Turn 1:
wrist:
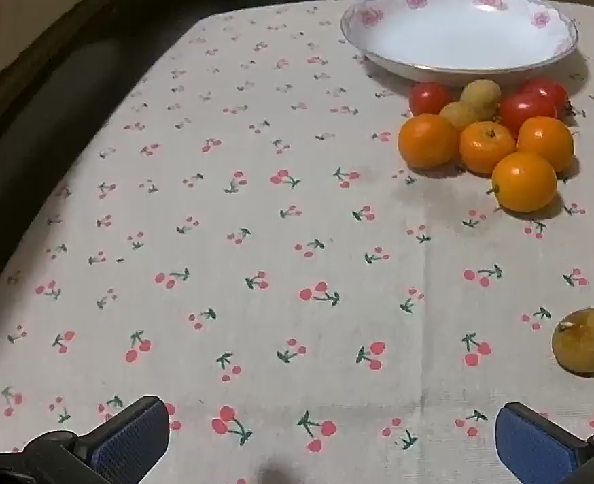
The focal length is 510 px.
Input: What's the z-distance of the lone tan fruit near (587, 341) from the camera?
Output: I'd say 180 mm.
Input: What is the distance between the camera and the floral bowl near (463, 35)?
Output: 392 mm or so.
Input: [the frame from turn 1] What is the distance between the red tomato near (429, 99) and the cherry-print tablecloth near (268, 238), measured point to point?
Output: Just about 136 mm.
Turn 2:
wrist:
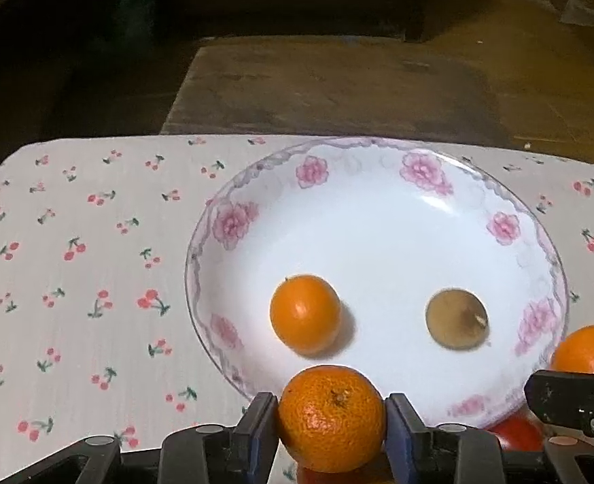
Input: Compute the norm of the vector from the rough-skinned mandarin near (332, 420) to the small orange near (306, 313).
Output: Just about 89 mm.
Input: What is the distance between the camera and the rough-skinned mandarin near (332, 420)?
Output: Roughly 133 mm from the viewpoint.
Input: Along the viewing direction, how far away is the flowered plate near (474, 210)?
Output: The flowered plate near (474, 210) sits about 281 mm away.
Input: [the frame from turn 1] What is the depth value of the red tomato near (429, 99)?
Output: I'd estimate 306 mm.
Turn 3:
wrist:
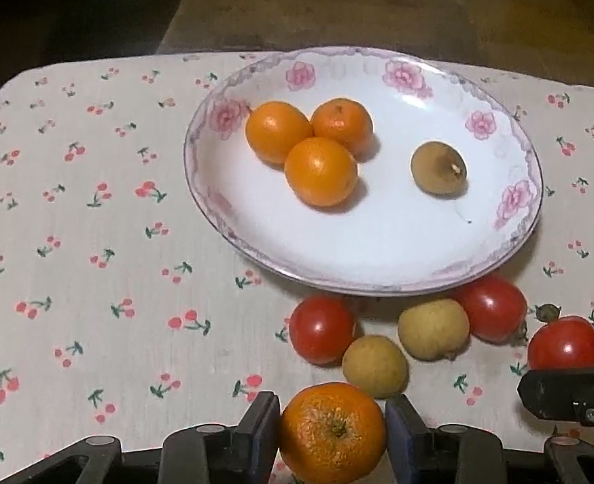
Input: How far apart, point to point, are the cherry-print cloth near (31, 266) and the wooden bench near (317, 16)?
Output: Roughly 318 mm.
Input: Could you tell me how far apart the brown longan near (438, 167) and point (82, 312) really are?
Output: I get 192 mm.
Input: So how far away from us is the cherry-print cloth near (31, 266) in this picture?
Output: Somewhere near 242 mm.
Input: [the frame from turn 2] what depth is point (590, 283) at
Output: Point (590, 283) sits about 267 mm away.
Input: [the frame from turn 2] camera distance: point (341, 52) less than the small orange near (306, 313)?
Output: no
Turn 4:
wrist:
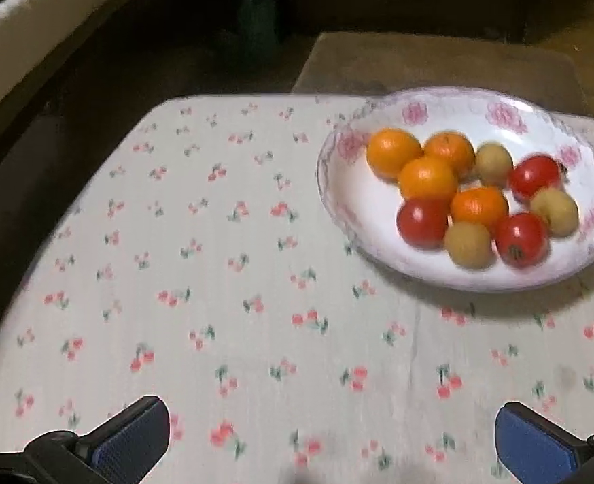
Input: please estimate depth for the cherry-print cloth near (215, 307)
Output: Approximately 283 mm.
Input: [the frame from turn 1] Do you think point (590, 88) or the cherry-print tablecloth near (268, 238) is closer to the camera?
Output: Going with the cherry-print tablecloth near (268, 238).
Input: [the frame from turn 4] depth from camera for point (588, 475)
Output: 71 mm from the camera.
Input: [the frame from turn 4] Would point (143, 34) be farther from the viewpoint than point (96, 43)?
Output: yes
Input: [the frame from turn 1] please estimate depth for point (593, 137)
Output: It's 288 mm away.
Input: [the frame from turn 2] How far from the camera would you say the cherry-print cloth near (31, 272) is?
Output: Approximately 273 mm.
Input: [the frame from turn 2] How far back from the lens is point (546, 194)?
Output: Somewhere near 307 mm.
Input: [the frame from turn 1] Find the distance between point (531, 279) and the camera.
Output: 229 mm from the camera.
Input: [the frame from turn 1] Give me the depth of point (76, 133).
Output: Around 398 mm.
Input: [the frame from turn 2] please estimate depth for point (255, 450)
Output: Approximately 108 mm.
